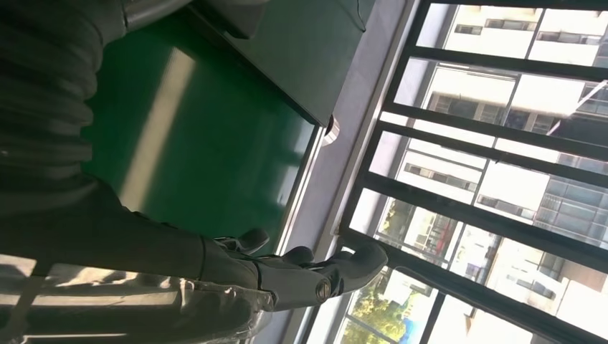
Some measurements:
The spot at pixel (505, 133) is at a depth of 203 cm.
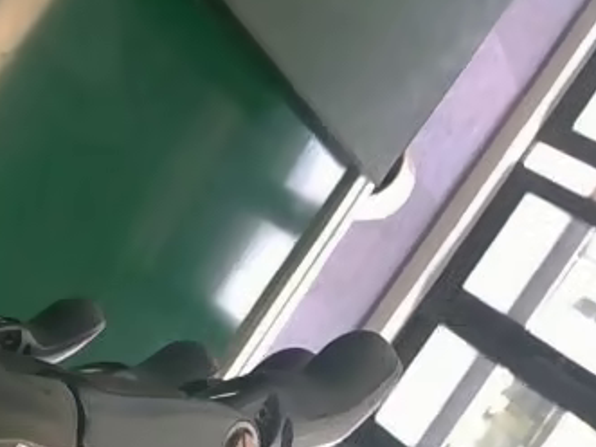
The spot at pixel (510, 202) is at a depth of 215 cm.
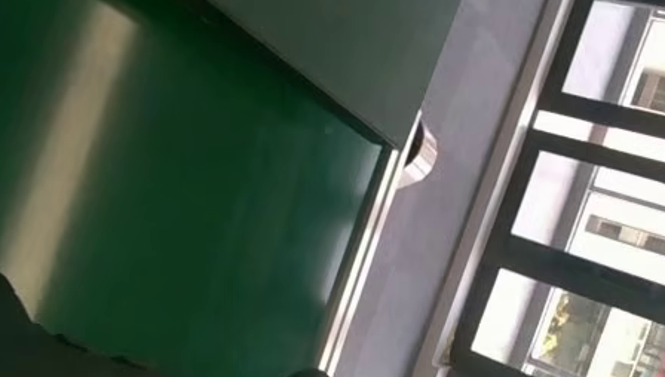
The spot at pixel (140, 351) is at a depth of 40 cm.
